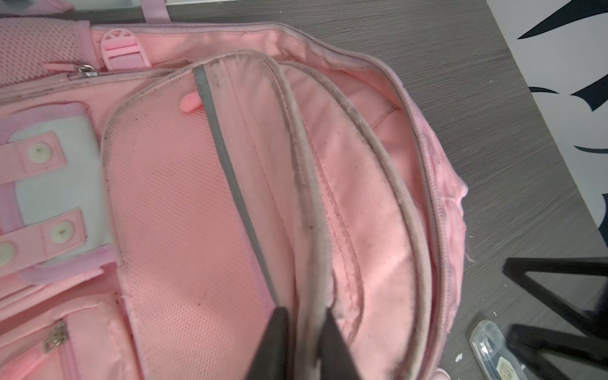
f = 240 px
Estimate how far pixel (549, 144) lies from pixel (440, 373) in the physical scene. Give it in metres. ~0.450 metres
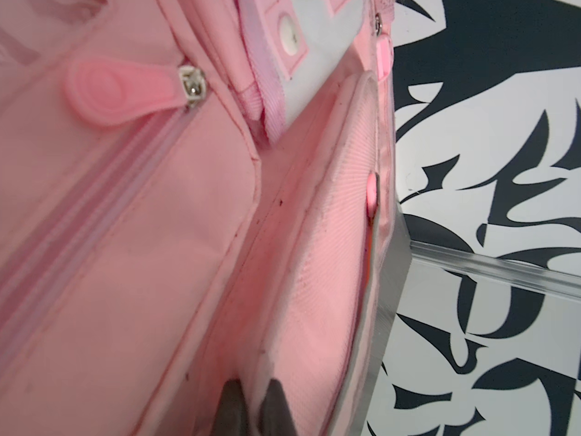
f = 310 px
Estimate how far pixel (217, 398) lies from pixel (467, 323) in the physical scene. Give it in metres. ~0.745 metres
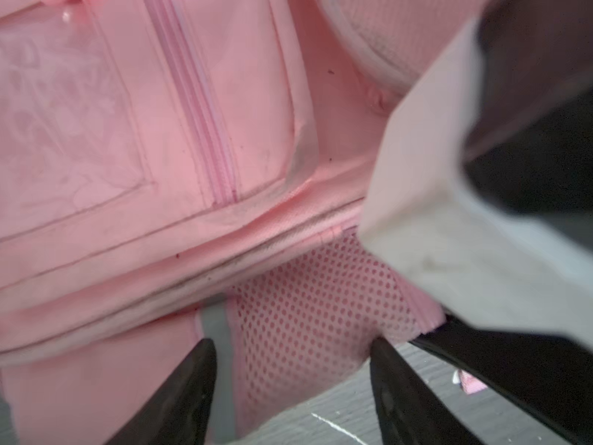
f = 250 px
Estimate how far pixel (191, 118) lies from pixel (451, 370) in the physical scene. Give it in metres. ~0.202 metres
